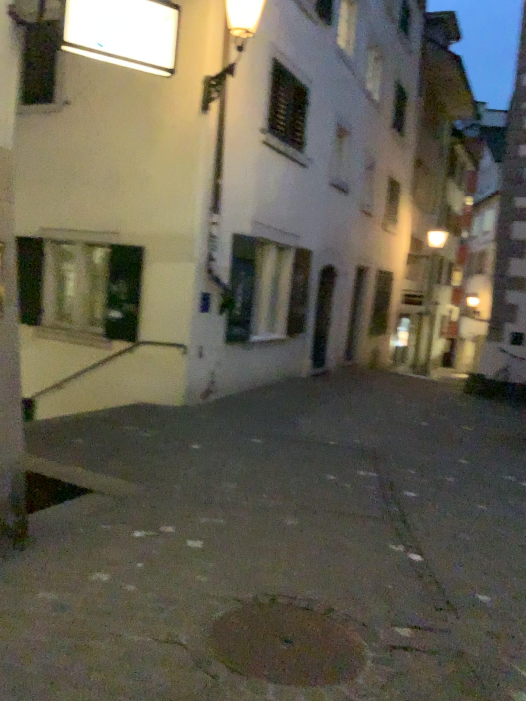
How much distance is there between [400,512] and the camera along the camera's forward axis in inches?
185

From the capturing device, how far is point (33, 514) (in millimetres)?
4031

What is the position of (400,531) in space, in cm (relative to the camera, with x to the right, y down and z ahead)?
(101, 138, 428)

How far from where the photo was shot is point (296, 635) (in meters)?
2.69

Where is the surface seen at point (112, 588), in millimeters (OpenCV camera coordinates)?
(-748, 1230, 2928)

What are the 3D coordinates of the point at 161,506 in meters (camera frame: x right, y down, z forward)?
(-0.75, 1.22, 4.36)

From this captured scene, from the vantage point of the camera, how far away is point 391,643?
2.73 meters

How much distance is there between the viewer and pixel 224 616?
278 cm

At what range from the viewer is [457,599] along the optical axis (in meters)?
3.27

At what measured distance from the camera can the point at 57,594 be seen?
2.81 m

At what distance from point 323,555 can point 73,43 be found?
3.53 metres

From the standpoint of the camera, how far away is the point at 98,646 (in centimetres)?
238

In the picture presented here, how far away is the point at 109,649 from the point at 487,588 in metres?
2.21

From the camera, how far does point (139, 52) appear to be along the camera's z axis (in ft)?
12.3

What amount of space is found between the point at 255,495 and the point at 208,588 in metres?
1.75
